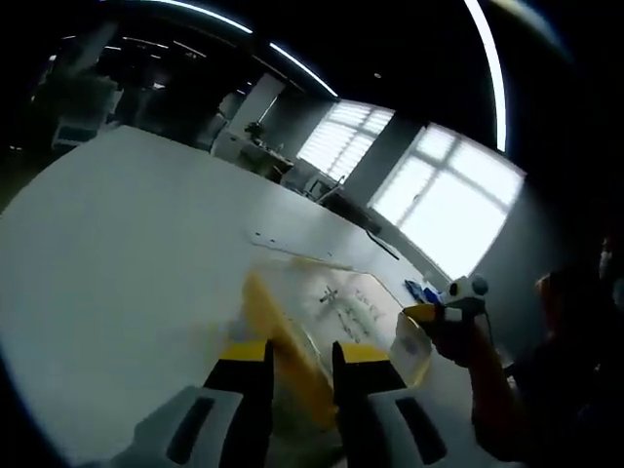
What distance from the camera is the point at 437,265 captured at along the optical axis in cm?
206.3

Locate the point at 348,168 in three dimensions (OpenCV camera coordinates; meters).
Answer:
(0.674, -1.358, 3.330)

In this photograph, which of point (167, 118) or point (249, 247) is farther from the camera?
point (167, 118)

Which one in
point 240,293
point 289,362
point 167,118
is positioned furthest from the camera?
point 167,118

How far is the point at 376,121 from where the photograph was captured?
10.131 ft

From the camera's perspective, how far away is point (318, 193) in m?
2.957

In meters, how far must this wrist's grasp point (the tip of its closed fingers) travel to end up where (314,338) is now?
0.011

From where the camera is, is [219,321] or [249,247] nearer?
[219,321]

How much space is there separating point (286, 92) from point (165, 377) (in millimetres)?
6542

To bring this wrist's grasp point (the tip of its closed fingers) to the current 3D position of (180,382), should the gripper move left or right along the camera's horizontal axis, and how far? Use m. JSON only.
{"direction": "left", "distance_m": 0.101}

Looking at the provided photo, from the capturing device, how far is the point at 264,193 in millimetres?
719

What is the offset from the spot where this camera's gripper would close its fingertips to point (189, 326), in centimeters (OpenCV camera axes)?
(-11.4, 2.6, 4.2)

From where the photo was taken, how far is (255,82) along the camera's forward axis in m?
4.105

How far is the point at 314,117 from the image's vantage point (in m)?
4.177

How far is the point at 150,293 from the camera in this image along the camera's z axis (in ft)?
0.524

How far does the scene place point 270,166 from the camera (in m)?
3.127

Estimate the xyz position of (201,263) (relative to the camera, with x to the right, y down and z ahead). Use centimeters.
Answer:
(-14.4, 2.2, 24.8)

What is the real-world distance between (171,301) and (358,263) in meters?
0.603

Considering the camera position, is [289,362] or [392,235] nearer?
[289,362]

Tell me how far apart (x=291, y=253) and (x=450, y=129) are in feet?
10.382

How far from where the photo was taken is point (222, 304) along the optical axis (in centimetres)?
21.8

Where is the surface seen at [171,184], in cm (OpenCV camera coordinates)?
(-29.2, -13.2, 35.1)

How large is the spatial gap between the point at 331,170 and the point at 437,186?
6.403ft

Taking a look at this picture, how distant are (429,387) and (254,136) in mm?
4083

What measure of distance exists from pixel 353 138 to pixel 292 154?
157.0 centimetres

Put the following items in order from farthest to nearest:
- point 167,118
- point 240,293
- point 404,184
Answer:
point 404,184
point 167,118
point 240,293

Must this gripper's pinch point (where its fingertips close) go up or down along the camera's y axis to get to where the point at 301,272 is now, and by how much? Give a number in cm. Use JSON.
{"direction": "up", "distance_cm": 2.6}
